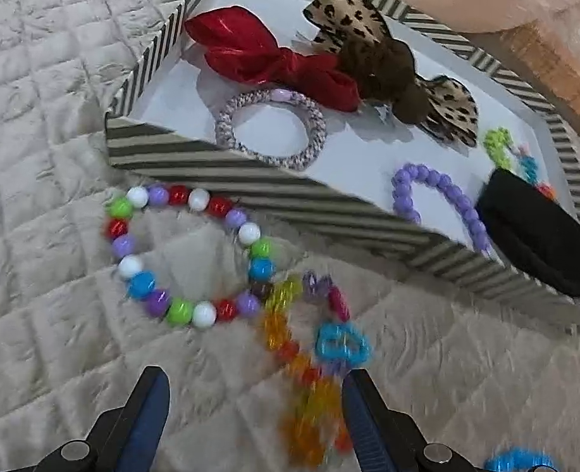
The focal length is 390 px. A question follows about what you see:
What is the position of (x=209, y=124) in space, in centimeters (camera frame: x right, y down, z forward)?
(-4.0, -5.7, 19.1)

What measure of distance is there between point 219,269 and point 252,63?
102mm

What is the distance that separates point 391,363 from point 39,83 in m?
0.237

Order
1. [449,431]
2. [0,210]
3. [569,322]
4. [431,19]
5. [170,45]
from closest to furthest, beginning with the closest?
1. [0,210]
2. [449,431]
3. [170,45]
4. [569,322]
5. [431,19]

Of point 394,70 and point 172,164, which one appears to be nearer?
point 172,164

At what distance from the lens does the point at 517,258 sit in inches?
8.59

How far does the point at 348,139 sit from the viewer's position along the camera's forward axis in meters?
0.219

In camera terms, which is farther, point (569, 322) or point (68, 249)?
point (569, 322)

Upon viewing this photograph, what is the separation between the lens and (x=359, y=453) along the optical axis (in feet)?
0.309

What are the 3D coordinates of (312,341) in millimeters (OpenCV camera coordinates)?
(10, 44, 158)

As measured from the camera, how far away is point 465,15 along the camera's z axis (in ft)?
1.143

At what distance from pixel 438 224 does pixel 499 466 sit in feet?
0.450

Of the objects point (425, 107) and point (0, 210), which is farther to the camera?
point (425, 107)

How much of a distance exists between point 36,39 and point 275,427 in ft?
0.865

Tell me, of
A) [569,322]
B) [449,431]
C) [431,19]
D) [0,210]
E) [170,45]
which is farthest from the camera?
[431,19]

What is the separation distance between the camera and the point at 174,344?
0.138 meters

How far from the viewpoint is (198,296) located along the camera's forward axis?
15.0cm

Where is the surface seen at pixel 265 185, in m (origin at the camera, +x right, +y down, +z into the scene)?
(-0.009, -0.021, 0.157)

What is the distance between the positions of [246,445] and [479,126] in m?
0.291

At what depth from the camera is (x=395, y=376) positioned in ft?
0.539

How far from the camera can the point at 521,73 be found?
0.392 meters

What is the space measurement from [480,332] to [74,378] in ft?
0.656

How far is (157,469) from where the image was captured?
11.4 cm
